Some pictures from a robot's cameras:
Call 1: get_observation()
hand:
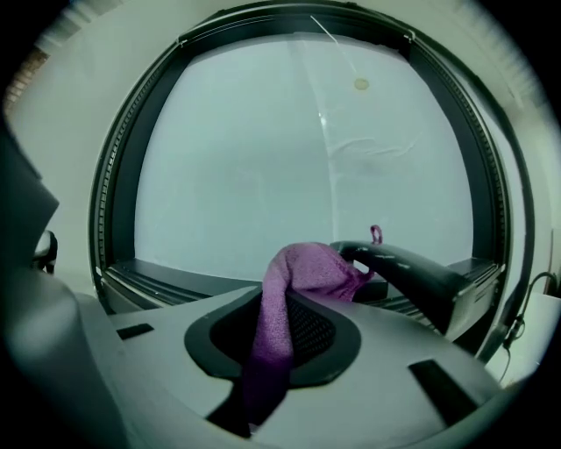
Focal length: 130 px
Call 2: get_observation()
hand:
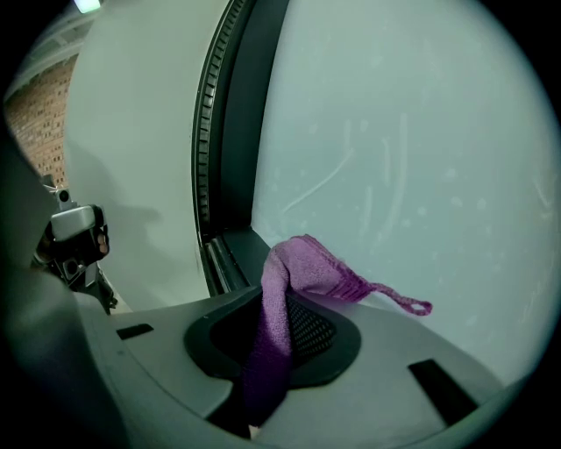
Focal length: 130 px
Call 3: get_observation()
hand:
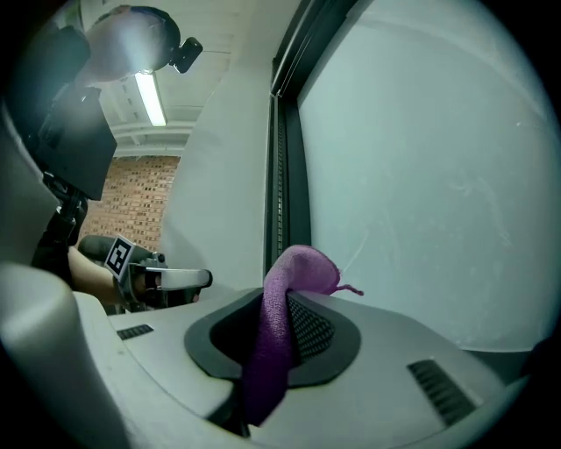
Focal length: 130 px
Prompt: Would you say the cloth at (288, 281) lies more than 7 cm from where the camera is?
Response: Yes.

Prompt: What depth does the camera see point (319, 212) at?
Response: 29.2 cm.

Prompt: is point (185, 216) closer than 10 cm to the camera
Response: No.

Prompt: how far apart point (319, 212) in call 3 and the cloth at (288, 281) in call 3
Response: 21.9 cm.

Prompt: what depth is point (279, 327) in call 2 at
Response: 8.4 cm.

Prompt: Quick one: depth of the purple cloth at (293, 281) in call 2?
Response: 10.2 cm.

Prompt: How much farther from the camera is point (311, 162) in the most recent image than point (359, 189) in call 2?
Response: 25.7 cm.

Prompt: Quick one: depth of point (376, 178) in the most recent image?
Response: 16.1 cm.

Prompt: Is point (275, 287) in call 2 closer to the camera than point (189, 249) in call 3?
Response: Yes.

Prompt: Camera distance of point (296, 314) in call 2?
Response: 8.2 cm.

